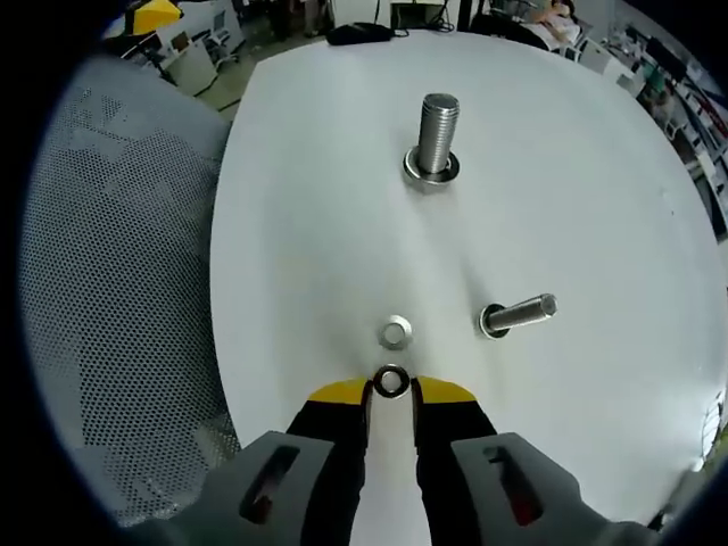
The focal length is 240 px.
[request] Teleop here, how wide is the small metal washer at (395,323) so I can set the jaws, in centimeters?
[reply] I'd estimate 1.7 centimeters.
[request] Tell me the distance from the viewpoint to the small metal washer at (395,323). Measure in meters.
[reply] The camera is 0.131 meters from the small metal washer at (395,323).
